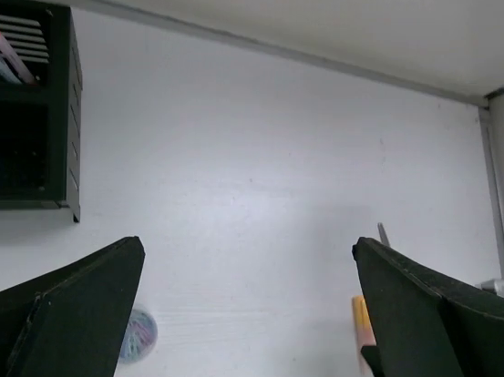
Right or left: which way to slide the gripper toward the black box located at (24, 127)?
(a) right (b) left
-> (b)
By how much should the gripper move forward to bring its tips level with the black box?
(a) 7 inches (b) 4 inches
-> (a)
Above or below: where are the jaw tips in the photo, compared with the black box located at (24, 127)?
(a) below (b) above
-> (a)
